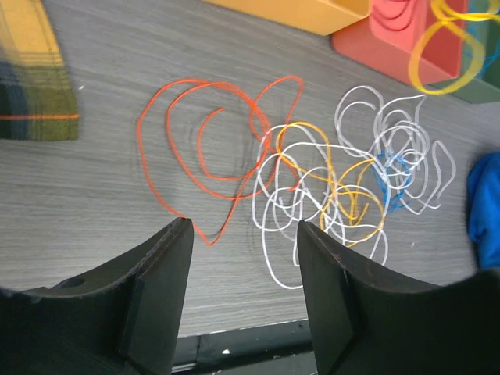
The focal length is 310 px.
distance, fingertips to the yellow tray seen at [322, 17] (cm): 26
